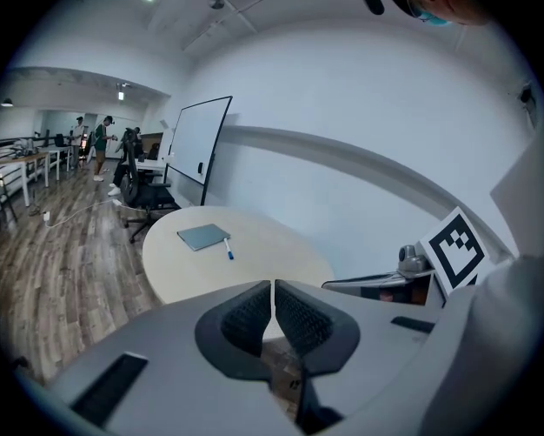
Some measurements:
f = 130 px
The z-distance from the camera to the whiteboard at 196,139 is 1252 millimetres.
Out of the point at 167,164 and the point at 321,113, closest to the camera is the point at 321,113.
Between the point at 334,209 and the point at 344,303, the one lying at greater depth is the point at 334,209.
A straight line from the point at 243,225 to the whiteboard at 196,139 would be 1223 millimetres long.
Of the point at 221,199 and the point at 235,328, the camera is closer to the point at 235,328.
